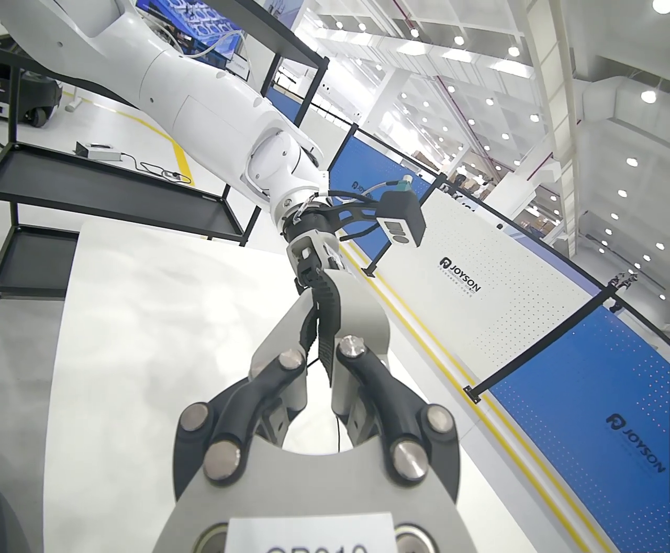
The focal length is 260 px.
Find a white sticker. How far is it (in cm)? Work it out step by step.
Position in the image: (347, 532)
Endpoints: (227, 533), (394, 533)
Size in the image = 394 − 227 = 167 px
True size ≈ 3.2 cm
Depth = focal length × true size / size in the image = 260 × 3.2 / 167 = 5.0 cm
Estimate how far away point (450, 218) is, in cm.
150.8
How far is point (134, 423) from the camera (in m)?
0.253
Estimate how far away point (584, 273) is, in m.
1.187
